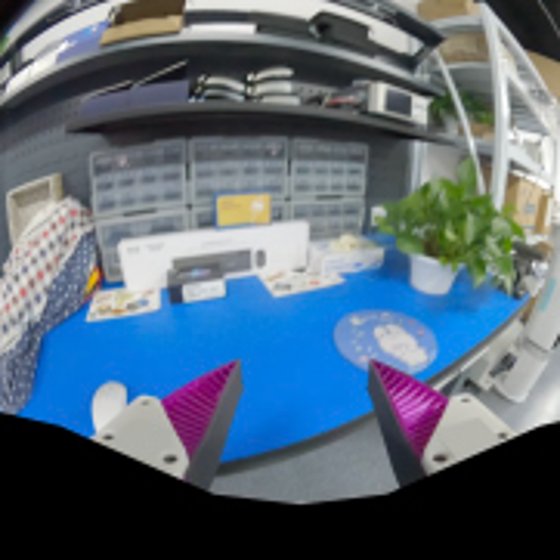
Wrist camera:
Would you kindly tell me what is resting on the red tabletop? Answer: The tabletop is actually blue; it holds boxes, a plant and other items.
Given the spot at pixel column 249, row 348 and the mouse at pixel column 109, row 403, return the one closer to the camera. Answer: mouse
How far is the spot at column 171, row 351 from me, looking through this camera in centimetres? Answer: 47.4
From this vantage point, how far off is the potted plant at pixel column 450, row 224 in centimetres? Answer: 51.9
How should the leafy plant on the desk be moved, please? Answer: Please grip it gently by its pot and keep it upright, taking care not to crush the leaves.
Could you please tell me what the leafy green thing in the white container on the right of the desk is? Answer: A potted plant
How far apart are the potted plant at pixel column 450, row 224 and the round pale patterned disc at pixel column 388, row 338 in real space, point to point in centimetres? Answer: 29.8
